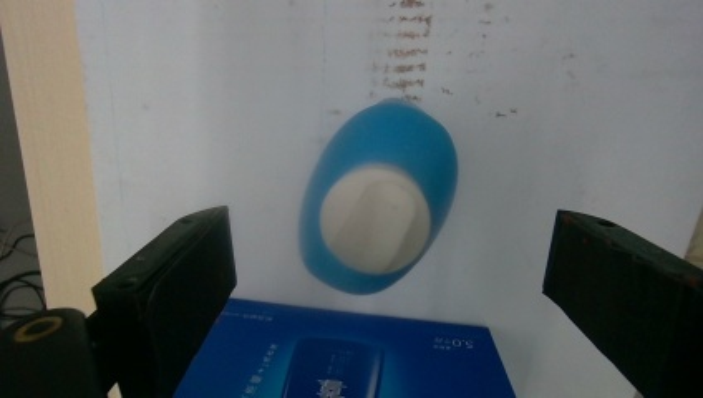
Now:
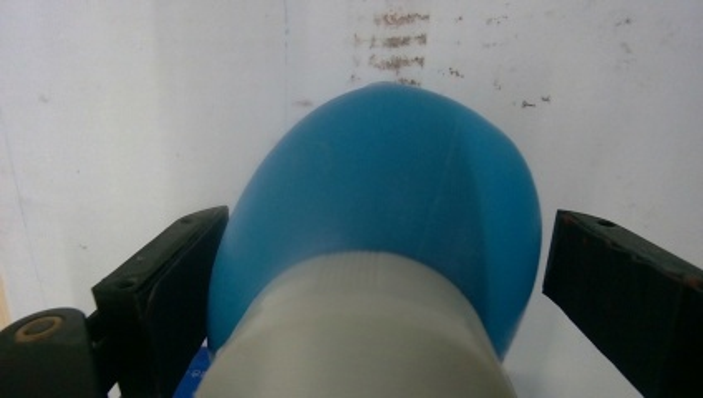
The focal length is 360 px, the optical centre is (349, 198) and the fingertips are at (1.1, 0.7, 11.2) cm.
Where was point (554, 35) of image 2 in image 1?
[518, 65]
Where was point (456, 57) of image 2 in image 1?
[447, 80]
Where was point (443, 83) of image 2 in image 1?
[438, 99]
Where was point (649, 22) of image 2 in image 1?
[587, 57]
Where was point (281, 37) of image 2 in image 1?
[319, 64]
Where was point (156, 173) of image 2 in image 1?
[223, 164]
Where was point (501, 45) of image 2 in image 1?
[480, 72]
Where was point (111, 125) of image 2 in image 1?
[193, 126]
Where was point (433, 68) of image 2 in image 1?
[430, 88]
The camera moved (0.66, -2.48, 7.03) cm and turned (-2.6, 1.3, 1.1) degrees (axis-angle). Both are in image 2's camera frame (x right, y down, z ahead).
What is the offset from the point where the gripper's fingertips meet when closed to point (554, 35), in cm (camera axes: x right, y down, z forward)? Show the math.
Match in image 1: (518, 65)
Lens distortion: small
Without the rotation = (518, 65) rotated by (2.6, -1.3, -1.1) degrees = (508, 44)
Disparity in x = 508 − 554 = -46 px
Pixels from centre = 508 − 349 = 159 px
Depth = (focal length × move right − pixels from centre × move ahead) / disparity = (360 × 0.66 − 159 × 7.03) / (-46) = (237.6 − 1117.77) / (-46) = -880.17 / (-46) = 19.1 cm
Right of the camera = (x − centre x) × depth / focal length = (554 − 349) × 19.1 / 360 = 10.9 cm
Down from the camera = (y − centre y) × depth / focal length = (35 − 198) × 19.1 / 360 = -8.6 cm
From the fingertips = (right, down, depth) − fingertips = (10.9, -8.6, 19.1) − (1.1, 0.7, 11.2) = (9.8, -9.3, 7.9) cm
Is that point where the fingertips would close? no
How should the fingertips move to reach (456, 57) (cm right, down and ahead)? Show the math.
Match in image 1: (447, 80)
Lens distortion: small
Without the rotation = (447, 80) rotated by (2.6, -1.3, -1.1) degrees = (437, 61)
Disparity in x = 437 − 456 = -19 px
Pixels from centre = 437 − 349 = 88 px
Depth = (focal length × move right − pixels from centre × move ahead) / disparity = (360 × 0.66 − 88 × 7.03) / (-19) = (237.6 − 618.64) / (-19) = -381.04 / (-19) = 20.1 cm
Right of the camera = (x − centre x) × depth / focal length = (456 − 349) × 20.1 / 360 = 6.0 cm
Down from the camera = (y − centre y) × depth / focal length = (57 − 198) × 20.1 / 360 = -7.9 cm
From the fingertips = (right, down, depth) − fingertips = (6.0, -7.9, 20.1) − (1.1, 0.7, 11.2) = (4.9, -8.6, 8.9) cm
Is that point where the fingertips would close? no
